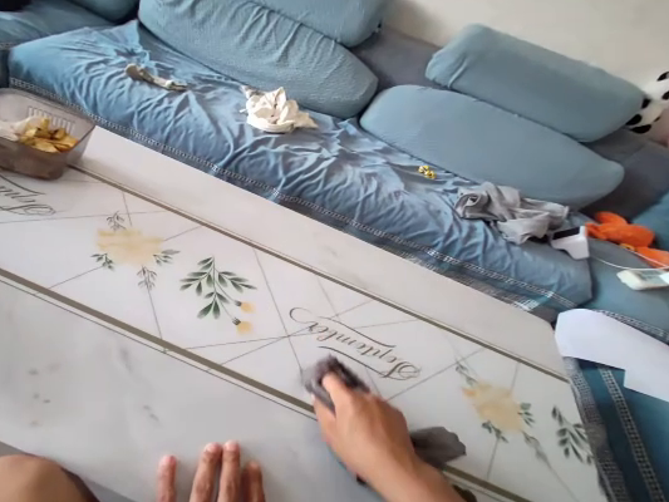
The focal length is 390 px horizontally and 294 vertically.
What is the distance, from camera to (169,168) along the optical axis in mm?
673

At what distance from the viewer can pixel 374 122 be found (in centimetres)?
143.9

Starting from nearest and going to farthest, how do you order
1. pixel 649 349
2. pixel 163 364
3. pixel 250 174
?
pixel 163 364, pixel 250 174, pixel 649 349

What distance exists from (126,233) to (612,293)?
53.50 inches

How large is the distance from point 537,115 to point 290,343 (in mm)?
1407

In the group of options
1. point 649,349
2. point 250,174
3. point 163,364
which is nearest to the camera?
point 163,364

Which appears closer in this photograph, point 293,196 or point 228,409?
point 228,409

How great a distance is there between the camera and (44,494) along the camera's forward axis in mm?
272

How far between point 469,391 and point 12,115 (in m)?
0.909

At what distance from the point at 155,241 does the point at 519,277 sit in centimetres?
99.8

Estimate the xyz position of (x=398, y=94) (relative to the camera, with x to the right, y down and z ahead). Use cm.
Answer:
(20.2, -71.6, 143.0)

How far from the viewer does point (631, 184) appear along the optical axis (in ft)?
5.490

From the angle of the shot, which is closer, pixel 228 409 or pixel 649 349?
pixel 228 409

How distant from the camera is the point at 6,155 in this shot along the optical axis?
0.469 meters

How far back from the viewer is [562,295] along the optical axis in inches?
48.30

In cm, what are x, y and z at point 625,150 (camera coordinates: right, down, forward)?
(98.7, -47.1, 164.4)

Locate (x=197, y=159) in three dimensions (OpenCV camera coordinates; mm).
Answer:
(-380, -333, 1015)

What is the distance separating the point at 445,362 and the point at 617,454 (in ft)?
1.884

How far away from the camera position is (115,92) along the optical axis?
36.29 inches

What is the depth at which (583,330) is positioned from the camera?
1184 millimetres

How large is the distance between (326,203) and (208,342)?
69.4 cm

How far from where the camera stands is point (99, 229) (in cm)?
50.4
